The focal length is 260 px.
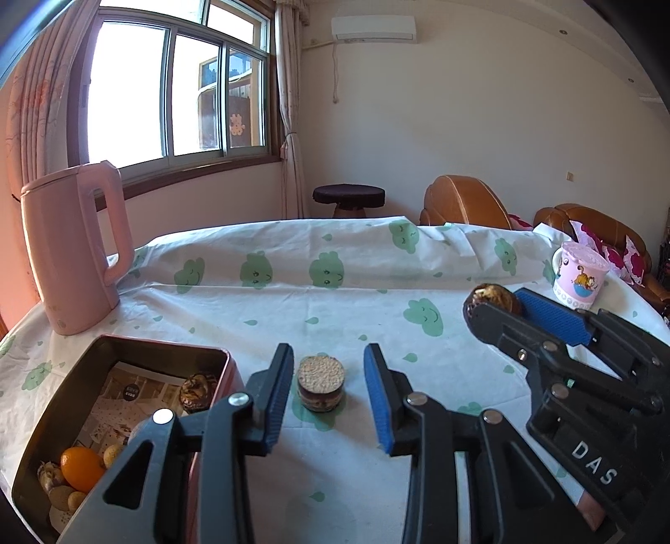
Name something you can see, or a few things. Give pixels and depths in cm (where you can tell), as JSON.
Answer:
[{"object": "pink kettle", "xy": [73, 251]}, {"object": "dark wrinkled fruit", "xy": [197, 391], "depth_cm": 15.3}, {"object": "open tin box", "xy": [44, 435]}, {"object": "cloud-print tablecloth", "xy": [335, 301], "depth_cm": 29.3}]

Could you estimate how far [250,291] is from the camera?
0.308 m

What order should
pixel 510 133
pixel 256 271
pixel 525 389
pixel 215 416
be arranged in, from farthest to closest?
pixel 510 133 → pixel 256 271 → pixel 525 389 → pixel 215 416

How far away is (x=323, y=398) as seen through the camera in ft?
0.524

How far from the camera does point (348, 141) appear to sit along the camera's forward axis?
2.143 meters

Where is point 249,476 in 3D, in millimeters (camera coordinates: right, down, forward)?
(-49, 119, 122)

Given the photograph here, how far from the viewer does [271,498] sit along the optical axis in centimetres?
11.1

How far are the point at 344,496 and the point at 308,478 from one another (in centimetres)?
2.5

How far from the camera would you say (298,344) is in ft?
0.760

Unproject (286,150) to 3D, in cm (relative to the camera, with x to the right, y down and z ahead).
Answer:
(-36.7, -120.2, 201.5)

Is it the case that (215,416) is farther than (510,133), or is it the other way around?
(510,133)

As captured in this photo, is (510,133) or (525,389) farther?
(510,133)

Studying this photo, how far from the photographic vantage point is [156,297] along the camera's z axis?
11.33 inches

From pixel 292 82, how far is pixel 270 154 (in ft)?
2.333

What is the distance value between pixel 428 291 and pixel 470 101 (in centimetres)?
246.3

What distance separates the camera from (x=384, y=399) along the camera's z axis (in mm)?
83

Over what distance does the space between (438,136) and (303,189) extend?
4.484ft

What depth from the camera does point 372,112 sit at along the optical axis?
1955 mm
